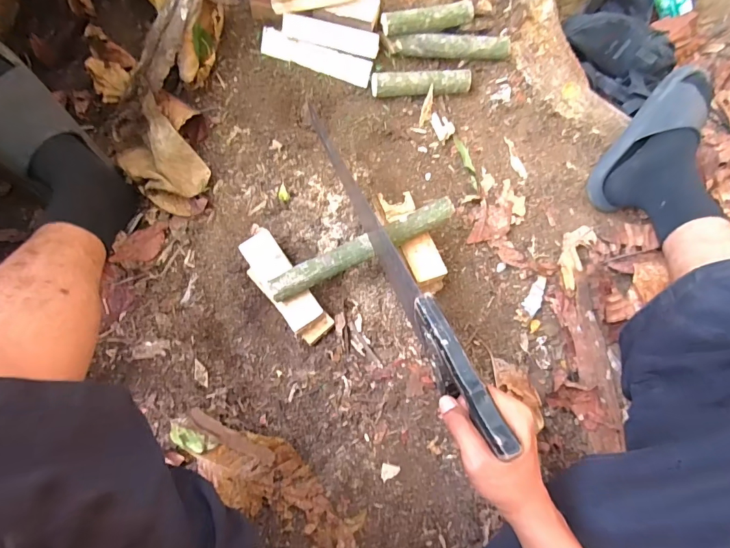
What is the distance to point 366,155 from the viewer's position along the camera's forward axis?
69.3 cm

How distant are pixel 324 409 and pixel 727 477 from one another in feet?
1.45

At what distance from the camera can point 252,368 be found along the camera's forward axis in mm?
604

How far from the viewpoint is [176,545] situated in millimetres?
324

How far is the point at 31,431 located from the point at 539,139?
31.91 inches

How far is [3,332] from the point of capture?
1.128ft

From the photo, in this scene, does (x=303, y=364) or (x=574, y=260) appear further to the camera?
(x=574, y=260)

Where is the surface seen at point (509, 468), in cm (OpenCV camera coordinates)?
(12.8, 17.2, 36.0)

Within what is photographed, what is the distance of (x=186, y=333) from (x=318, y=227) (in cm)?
25.6

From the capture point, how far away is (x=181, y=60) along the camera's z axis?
26.21 inches

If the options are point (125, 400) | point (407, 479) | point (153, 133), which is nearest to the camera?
point (125, 400)

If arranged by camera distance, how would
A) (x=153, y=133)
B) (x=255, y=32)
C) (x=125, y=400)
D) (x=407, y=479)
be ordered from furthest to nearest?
(x=255, y=32) > (x=153, y=133) > (x=407, y=479) > (x=125, y=400)

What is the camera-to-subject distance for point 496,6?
71.7cm

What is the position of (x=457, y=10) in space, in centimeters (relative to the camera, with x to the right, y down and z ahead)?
(15.4, -44.0, 67.9)

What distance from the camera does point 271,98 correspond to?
69.1 cm

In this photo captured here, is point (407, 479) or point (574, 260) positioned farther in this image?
point (574, 260)

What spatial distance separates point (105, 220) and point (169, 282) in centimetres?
12.9

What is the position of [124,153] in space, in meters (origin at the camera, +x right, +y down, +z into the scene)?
(-0.404, -0.203, 0.684)

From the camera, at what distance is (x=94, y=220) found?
0.59m

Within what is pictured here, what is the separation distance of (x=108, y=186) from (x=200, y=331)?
0.917 ft

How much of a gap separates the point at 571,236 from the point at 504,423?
0.46 metres

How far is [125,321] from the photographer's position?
62.5cm

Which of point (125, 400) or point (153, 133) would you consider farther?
point (153, 133)
